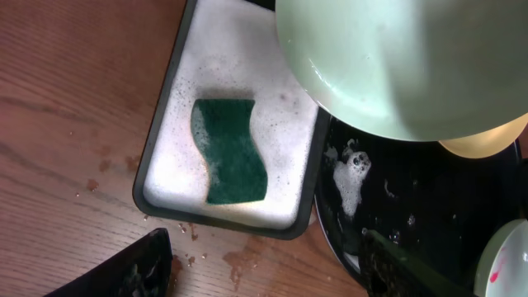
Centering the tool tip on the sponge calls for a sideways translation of 1.4 inches left.
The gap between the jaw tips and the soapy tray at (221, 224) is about 8.2 inches.
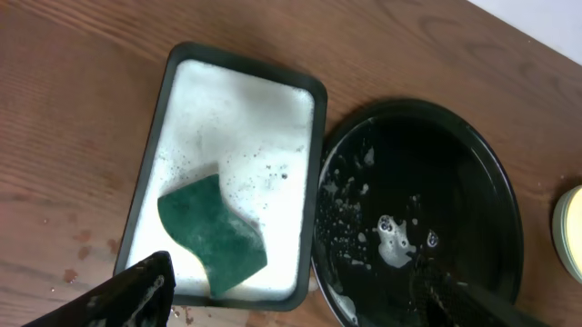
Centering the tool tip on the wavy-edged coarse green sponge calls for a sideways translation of 3.2 inches left.
